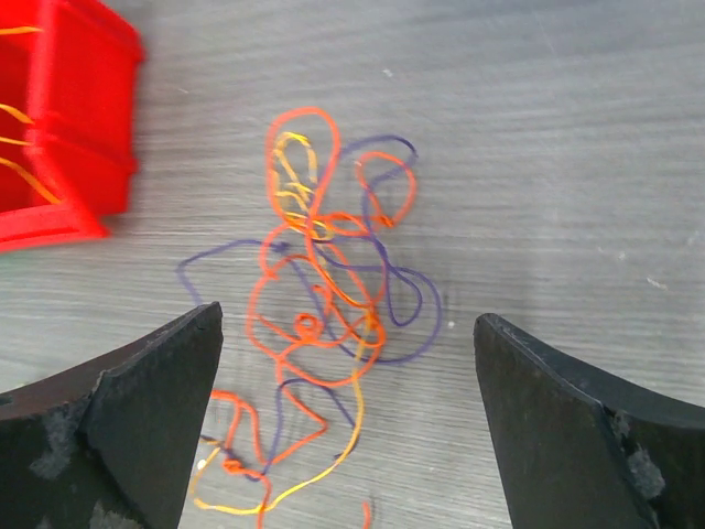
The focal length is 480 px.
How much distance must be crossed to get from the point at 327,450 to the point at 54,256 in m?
0.261

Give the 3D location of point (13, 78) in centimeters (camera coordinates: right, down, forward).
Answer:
(-26.5, -14.6, 37.2)

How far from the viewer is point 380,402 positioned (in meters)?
0.254

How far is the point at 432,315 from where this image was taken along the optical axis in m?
0.251

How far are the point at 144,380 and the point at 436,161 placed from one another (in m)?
0.206

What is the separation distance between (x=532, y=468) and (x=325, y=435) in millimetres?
177

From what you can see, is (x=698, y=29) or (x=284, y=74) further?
(x=284, y=74)

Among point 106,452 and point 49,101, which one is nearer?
point 106,452

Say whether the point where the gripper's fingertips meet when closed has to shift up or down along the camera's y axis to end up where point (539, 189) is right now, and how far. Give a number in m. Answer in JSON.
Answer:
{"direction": "up", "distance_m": 0.056}

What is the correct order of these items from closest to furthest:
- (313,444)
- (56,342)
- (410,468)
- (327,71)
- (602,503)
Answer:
1. (602,503)
2. (410,468)
3. (313,444)
4. (327,71)
5. (56,342)

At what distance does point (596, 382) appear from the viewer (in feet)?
0.289

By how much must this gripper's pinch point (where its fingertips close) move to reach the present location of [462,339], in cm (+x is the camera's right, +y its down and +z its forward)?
(5.8, 2.1, 9.4)

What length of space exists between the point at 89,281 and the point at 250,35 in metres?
0.209

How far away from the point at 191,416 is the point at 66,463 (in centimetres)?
5.4

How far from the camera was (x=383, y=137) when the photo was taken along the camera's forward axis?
278 millimetres

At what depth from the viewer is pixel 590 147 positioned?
235 millimetres

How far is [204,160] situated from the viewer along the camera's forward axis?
324 millimetres

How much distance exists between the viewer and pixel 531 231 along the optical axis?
23.9 cm

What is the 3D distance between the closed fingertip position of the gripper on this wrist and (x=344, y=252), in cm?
12.8

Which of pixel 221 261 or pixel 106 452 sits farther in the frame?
pixel 221 261

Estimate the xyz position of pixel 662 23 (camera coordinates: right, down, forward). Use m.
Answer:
(0.153, -0.119, 0.232)

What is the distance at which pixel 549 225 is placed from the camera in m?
0.237

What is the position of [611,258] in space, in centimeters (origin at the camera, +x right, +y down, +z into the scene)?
(12.3, -0.3, 22.4)

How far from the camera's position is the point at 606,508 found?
7.2 cm

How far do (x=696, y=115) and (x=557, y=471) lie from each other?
211mm

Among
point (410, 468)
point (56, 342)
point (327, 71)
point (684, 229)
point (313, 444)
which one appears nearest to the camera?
point (684, 229)

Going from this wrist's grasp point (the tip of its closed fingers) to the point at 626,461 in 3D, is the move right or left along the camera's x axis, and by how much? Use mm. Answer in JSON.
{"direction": "right", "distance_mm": 41}
